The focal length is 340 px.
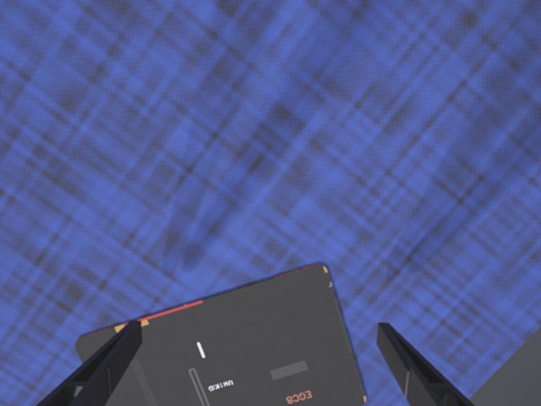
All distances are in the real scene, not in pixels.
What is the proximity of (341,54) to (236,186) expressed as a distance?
0.049m

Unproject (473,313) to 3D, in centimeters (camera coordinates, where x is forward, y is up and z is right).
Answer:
(11.3, -3.6, 6.7)

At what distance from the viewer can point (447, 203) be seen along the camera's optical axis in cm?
10.6

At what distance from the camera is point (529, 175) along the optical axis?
0.344 feet

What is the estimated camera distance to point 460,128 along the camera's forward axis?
0.102 meters

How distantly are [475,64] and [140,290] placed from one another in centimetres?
12.2

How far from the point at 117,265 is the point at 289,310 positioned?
0.186 feet

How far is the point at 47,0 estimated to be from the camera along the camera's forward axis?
0.094m

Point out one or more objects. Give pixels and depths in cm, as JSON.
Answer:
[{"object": "card", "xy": [243, 349], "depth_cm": 11.3}]

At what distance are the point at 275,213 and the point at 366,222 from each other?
28 mm

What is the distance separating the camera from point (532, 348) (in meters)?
0.119

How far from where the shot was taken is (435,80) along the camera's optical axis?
0.326 feet

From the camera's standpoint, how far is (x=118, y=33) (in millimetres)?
95

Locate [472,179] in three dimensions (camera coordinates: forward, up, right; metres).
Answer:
(0.105, 0.007, 0.062)

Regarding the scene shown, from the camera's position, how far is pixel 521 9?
0.096 m
